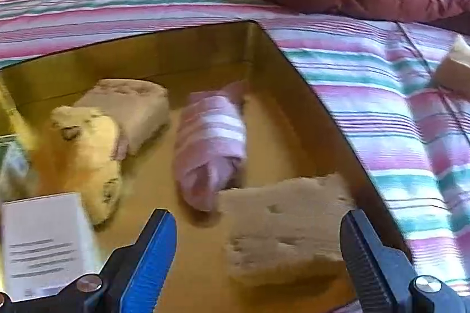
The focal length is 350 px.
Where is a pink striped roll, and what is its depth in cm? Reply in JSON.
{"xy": [211, 150], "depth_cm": 23.3}
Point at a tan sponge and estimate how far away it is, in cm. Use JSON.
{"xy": [281, 245], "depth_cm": 17.9}
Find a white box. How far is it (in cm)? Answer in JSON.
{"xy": [45, 243], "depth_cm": 15.2}
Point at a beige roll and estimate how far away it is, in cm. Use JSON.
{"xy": [130, 104], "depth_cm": 26.2}
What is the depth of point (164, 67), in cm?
33.8
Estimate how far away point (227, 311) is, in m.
0.193
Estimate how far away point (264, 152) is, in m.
0.288
